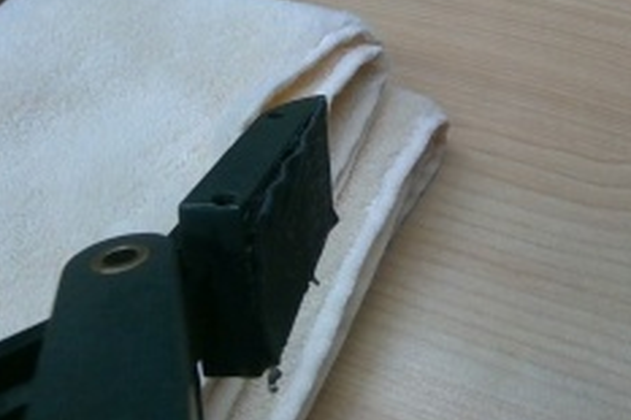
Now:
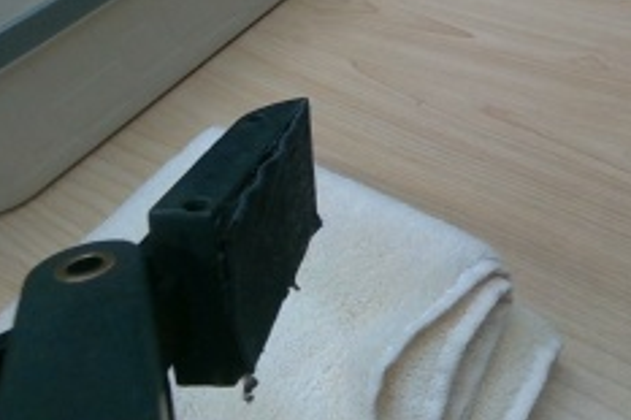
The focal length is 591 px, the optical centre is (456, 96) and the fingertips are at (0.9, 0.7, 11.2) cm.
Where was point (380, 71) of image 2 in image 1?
out of view
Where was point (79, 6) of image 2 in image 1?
out of view
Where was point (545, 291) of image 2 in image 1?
[437, 94]
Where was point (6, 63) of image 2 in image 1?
out of view
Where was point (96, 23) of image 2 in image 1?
out of view
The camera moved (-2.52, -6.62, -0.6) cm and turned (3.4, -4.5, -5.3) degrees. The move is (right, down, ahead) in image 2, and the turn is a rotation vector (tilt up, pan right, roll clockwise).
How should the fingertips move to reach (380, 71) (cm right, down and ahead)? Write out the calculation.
In image 1: out of view, so can't triangulate
Estimated depth: about 34.7 cm
Right of the camera = (x - centre x) * depth / focal length = (380 - 456) * 34.7 / 591 = -4.5 cm
Down from the camera = (y - centre y) * depth / focal length = (71 - 96) * 34.7 / 591 = -1.5 cm
Offset = (right, down, depth) - fingertips = (-4.5, -1.5, 34.7) - (0.9, 0.7, 11.2) = (-5.4, -2.2, 23.5) cm
Between the fingers? no
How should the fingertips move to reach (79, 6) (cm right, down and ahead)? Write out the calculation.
In image 1: out of view, so can't triangulate
Estimated depth: about 27.9 cm
Right of the camera: about -18.0 cm
Down from the camera: about -4.3 cm
Offset = (right, down, depth) - fingertips = (-18.0, -4.3, 27.9) - (0.9, 0.7, 11.2) = (-18.9, -5.0, 16.7) cm
Between the fingers? no
